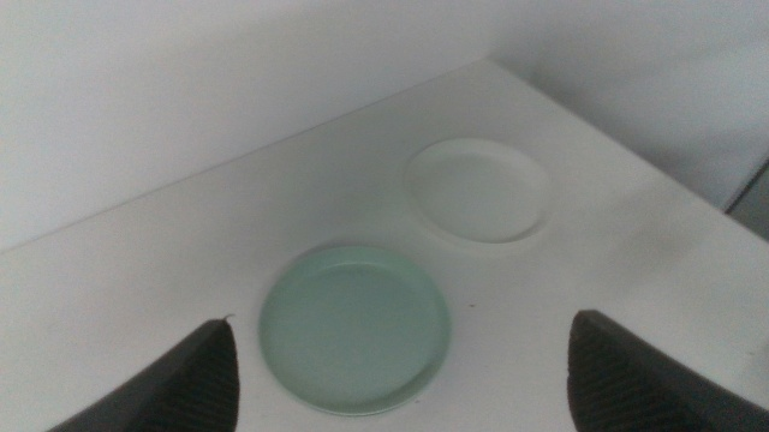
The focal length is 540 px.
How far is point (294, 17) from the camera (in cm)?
62.4
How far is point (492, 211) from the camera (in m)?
0.666
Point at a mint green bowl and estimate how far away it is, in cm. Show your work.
Location: (356, 327)
Opposite edges: (284, 273), (423, 384)
Apparent size = sqrt((423 - 284)^2 + (384 - 273)^2) = 178 px
Real size: about 18.3 cm
Distance = focal length * real size / apparent size = 540 * 18.3 / 178 = 55.5 cm
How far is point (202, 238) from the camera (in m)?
0.612
